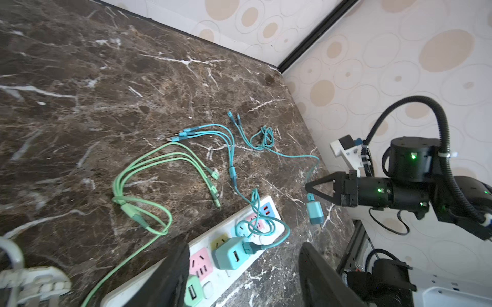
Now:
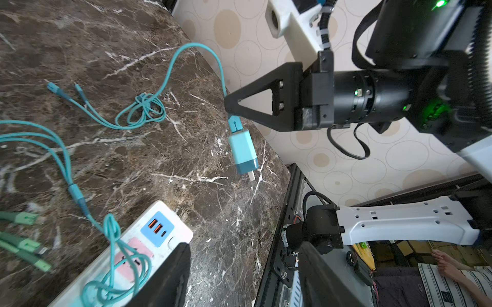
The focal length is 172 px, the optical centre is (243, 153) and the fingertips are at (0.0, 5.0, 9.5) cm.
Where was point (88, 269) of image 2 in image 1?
[236, 215]
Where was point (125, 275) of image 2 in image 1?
[261, 225]
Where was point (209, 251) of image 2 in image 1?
[287, 250]
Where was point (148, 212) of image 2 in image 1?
[264, 199]
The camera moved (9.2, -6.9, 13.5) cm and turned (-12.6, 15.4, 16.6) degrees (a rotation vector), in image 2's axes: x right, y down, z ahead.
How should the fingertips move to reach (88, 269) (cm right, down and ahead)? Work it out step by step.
Same point in image 1: (236, 215)
Lens distortion: small
With the camera's turn undone = (236, 215) rotated by (12.6, -15.4, -16.6) degrees = (203, 183)
Parallax in x = 203 - 88 = 115 px
Pixels from centre = 203 - 243 = -40 px
Depth = (focal length * move right - pixels from centre * move ahead) / parallax = (172 * 9.2 - (-40) * 13.5) / 115 = (1582.4 - (-540)) / 115 = 2122.4 / 115 = 18.5 cm
Right of the camera ≈ -16.8 cm
Down from the camera ≈ 11.7 cm
Offset = (right, down, depth) - fingertips = (-16.8, 11.7, 18.5) - (0.0, 5.0, 9.5) = (-16.8, 6.7, 9.0) cm
Would the fingertips close on that exact spot? no
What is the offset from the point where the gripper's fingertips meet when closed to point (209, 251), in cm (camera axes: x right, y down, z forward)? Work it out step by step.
Same point in image 1: (287, 250)
Lens distortion: small
With the camera's turn undone = (287, 250) rotated by (12.6, -15.4, -16.6) degrees = (256, 194)
Parallax in y = 194 - 251 = -57 px
Pixels from centre = 194 - 153 = 41 px
Depth = (focal length * move down - pixels from centre * move ahead) / parallax = (172 * (-6.9) - 41 * 13.5) / (-57) = (-1186.8 - 553.5) / (-57) = -1740.3 / (-57) = 30.5 cm
Right of the camera ≈ -6.1 cm
Down from the camera ≈ 16.3 cm
Offset = (right, down, depth) - fingertips = (-6.1, 16.3, 30.5) - (0.0, 5.0, 9.5) = (-6.1, 11.3, 21.0) cm
Would the fingertips close on that exact spot? no
